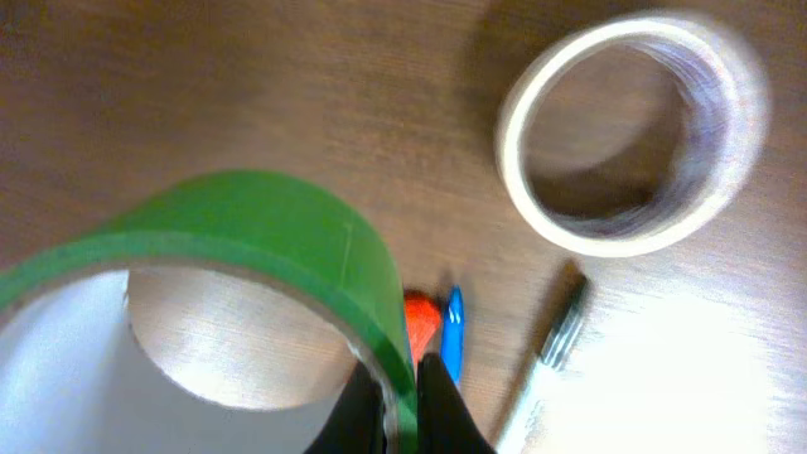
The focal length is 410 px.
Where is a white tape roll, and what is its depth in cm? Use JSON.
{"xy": [713, 63], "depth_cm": 14.5}
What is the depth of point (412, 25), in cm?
16.7
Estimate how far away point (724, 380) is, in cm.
22.2
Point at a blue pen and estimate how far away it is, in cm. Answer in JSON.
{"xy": [455, 314], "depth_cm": 21.2}
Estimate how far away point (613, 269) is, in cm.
20.2
